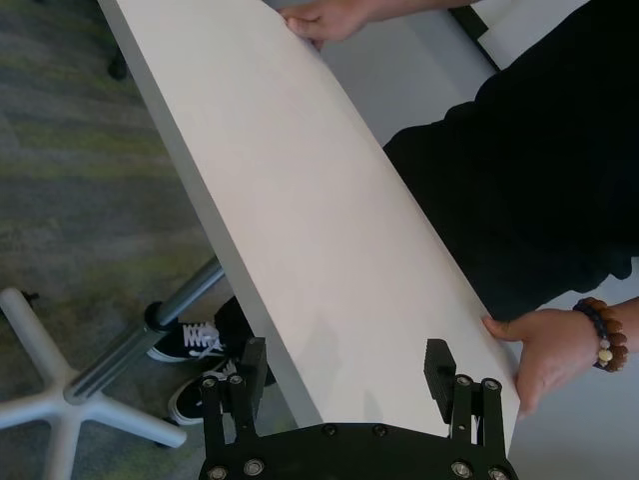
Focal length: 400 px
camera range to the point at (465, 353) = 36.8 cm
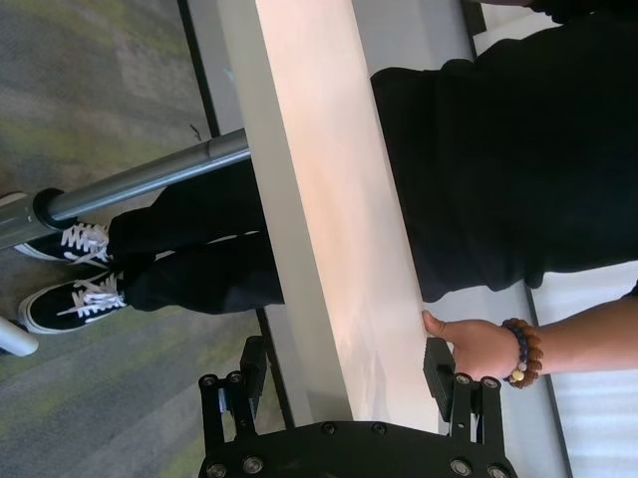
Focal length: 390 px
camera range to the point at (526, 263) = 51.4 cm
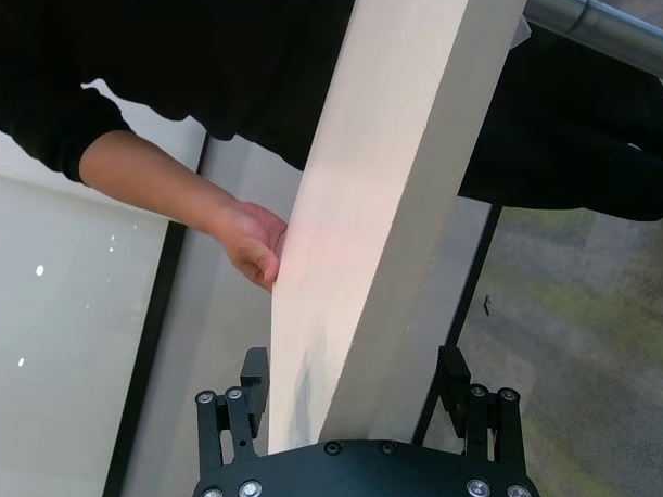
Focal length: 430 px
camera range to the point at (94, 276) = 125.4 cm
